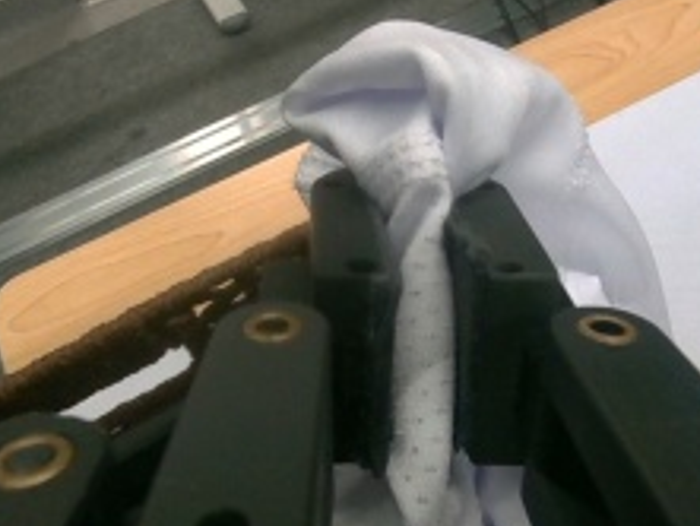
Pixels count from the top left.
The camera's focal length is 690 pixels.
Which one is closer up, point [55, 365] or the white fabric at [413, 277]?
Pretty sure it's the white fabric at [413, 277].
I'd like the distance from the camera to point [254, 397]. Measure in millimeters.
Around 69 mm.
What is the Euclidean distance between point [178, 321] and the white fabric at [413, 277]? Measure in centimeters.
Approximately 18.2 cm.
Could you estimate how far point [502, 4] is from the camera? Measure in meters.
Looks like 1.452 m.
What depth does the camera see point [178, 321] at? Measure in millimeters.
257 mm, roughly.
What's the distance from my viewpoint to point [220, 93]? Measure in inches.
I'd say 55.2 in.
